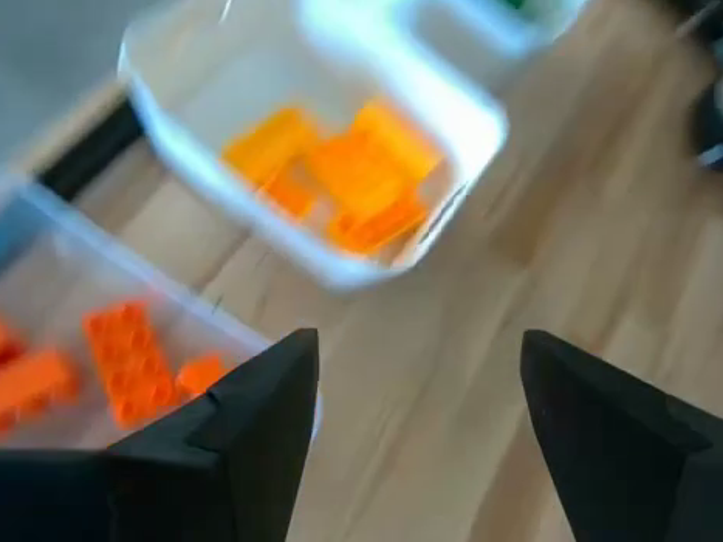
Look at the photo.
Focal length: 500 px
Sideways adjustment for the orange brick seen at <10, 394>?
18.7 cm to the left

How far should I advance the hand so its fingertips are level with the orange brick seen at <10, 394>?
10.3 cm

